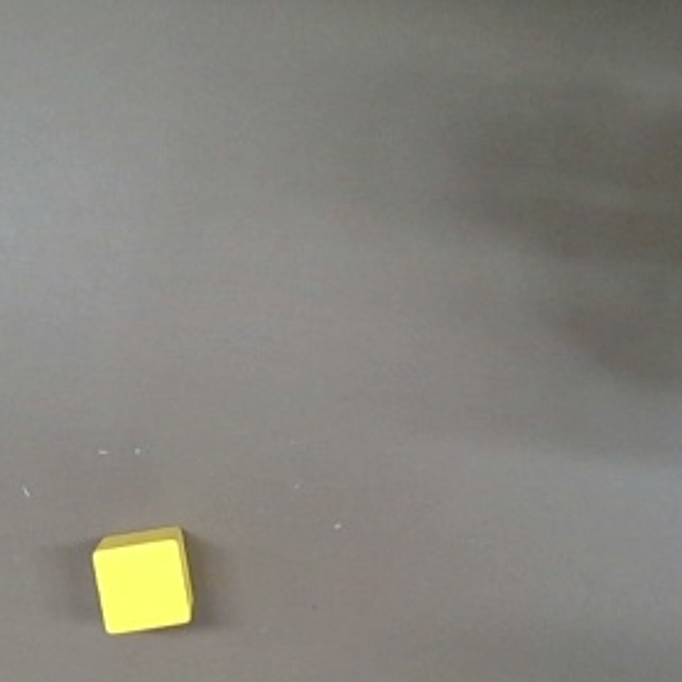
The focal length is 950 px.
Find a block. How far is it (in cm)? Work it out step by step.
Position in the image: (148, 582)
Endpoints: (136, 534), (152, 630)
Apparent size = √((152 - 136)² + (630 - 534)²) = 97 px
True size ≈ 5.6 cm
Depth = focal length × true size / apparent size = 950 × 5.6 / 97 = 54.8 cm
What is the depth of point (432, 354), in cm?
57.2
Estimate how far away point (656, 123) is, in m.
0.554
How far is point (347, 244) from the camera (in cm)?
56.7
